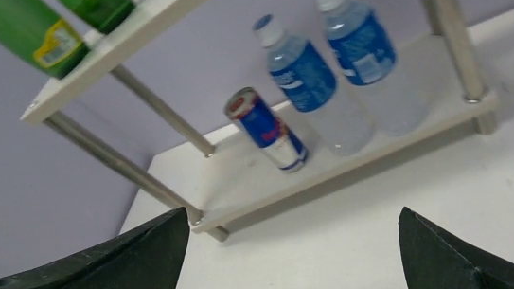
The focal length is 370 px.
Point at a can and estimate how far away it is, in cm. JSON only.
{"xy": [245, 108], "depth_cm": 47.5}
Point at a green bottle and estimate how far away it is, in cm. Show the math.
Pixel: (28, 27)
Edge pixels: (10, 50), (46, 4)
Size in pixels = sqrt((46 - 10)**2 + (50 - 4)**2) = 58 px
True size ~ 6.5 cm
Depth = focal length * true size / size in pixels = 370 * 6.5 / 58 = 41.5 cm
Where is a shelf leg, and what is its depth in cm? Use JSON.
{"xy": [207, 147], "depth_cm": 71.7}
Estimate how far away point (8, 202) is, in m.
0.722
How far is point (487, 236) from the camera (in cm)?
41.5
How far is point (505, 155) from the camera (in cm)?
45.8
